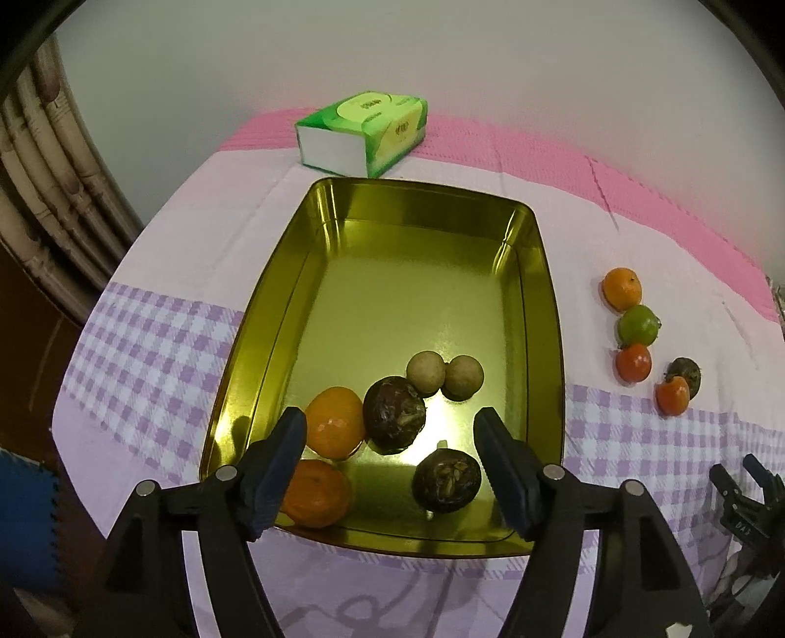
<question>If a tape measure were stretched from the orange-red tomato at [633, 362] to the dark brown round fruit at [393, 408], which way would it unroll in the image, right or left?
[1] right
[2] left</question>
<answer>2</answer>
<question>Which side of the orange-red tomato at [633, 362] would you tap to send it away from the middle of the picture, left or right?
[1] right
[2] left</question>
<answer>2</answer>
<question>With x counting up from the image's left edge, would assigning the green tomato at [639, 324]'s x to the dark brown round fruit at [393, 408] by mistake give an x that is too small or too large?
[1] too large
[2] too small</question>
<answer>1</answer>
